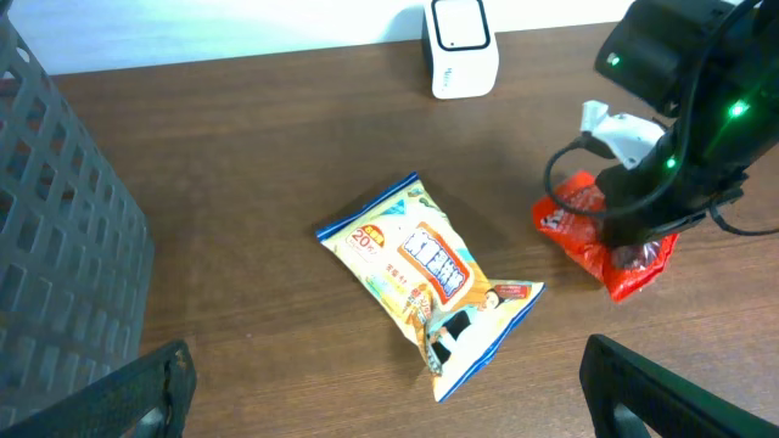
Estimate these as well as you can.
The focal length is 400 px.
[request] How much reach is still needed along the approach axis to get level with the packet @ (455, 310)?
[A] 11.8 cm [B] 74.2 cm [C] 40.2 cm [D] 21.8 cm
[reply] [D] 21.8 cm
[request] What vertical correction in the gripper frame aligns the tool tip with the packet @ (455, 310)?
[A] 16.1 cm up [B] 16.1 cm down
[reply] [B] 16.1 cm down
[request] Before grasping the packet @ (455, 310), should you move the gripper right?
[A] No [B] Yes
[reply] [B] Yes
